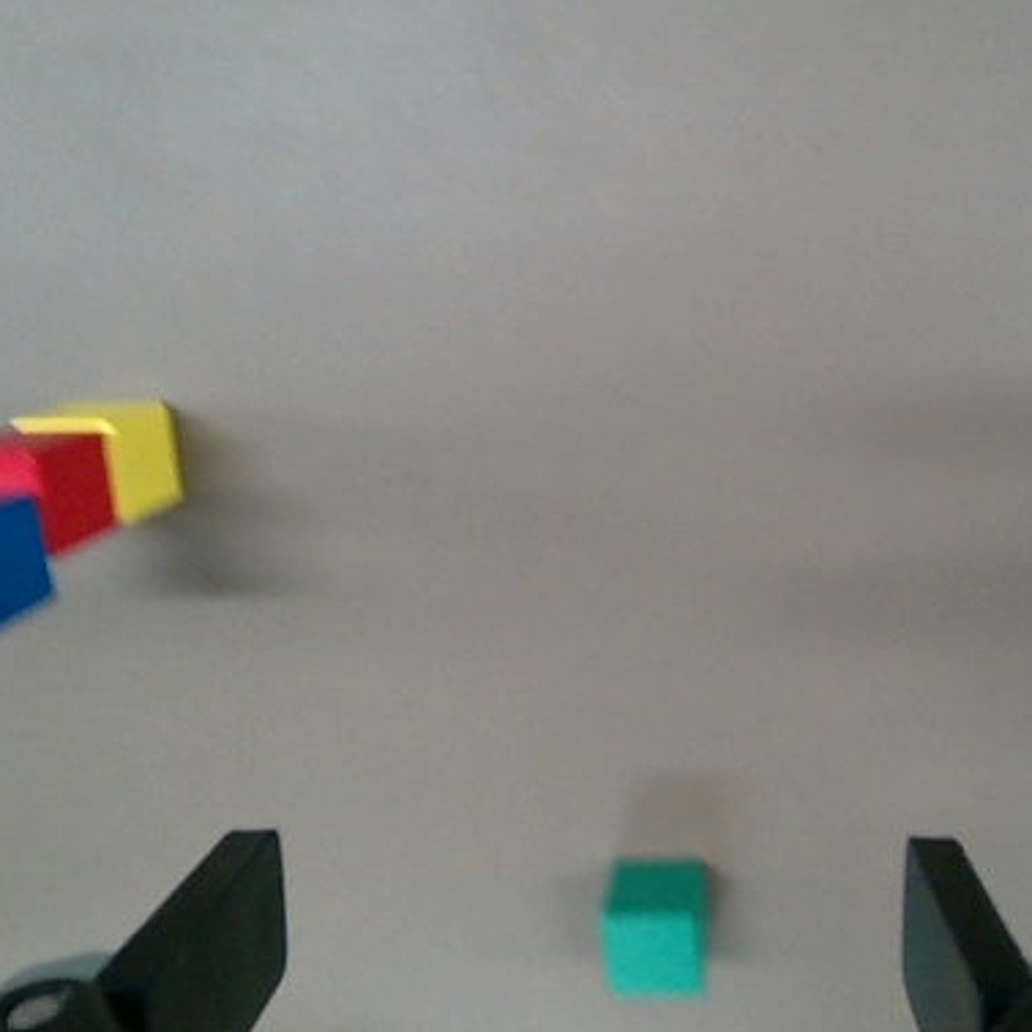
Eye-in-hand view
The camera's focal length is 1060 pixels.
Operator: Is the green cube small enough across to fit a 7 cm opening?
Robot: yep
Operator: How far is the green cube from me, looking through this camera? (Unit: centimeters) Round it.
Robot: approximately 53 cm
